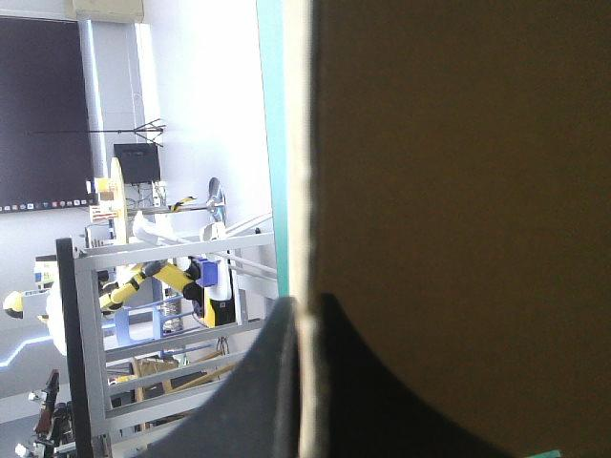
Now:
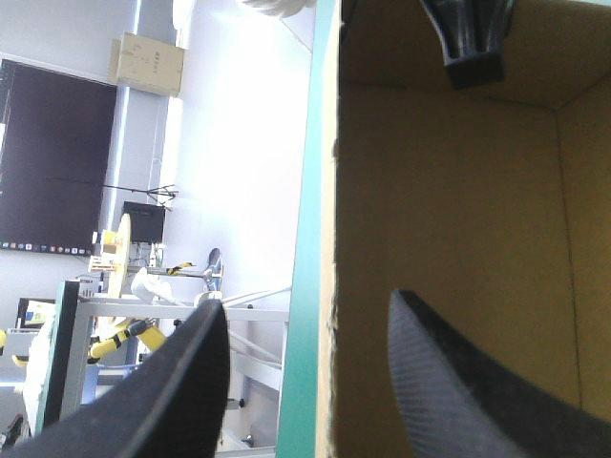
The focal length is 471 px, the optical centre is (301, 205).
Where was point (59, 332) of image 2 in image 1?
[63, 292]
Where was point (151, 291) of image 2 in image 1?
[151, 233]
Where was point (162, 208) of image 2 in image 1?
[154, 145]
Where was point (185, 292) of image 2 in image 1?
[192, 226]
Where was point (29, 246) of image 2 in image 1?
[30, 206]
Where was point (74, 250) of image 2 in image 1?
[76, 202]
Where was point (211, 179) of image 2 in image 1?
[196, 107]
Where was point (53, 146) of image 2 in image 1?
[27, 98]
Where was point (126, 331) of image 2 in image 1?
[142, 273]
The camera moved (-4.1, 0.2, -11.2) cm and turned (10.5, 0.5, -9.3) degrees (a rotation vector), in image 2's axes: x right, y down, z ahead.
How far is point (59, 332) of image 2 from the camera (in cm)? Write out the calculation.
Same point in image 1: (63, 292)
Lens distortion: small
Without the rotation = (63, 292) rotated by (-10.5, -0.5, 9.3) degrees = (28, 343)
Shift in x = 28 − 59 = -31 px
Pixels from centre = 28 − 301 = -273 px
Depth = (focal length × move right − pixels from centre × move ahead) ÷ shift = (471 × (-4.1) − (-273) × (-11.2)) ÷ (-31) = (-1931.1 − 3057.6) ÷ (-31) = -4988.7 ÷ (-31) = 160.9 cm
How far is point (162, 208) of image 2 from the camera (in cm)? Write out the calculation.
Same point in image 1: (154, 145)
Lens distortion: small
Without the rotation = (154, 145) rotated by (-10.5, -0.5, 9.3) degrees = (156, 208)
Shift in x = 156 − 162 = -6 px, too small to triangulate
Depth by eye ≈ 561.8 cm
